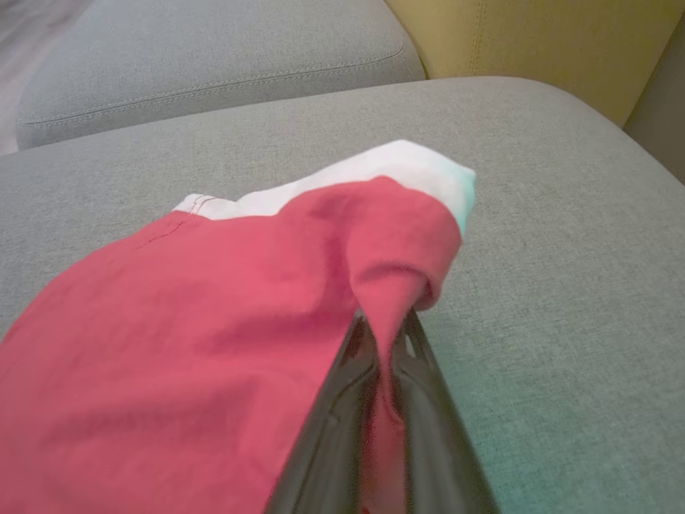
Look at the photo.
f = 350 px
[INFO] viewer distance to the grey cushion at (601, 285) (meters): 0.174
[INFO] the point at (308, 88)/the point at (113, 225) closer to camera: point at (113, 225)
[INFO] lens-to-point at (98, 212) distance (meters): 0.247
[INFO] the point at (23, 178) depth (from camera) (meters): 0.293
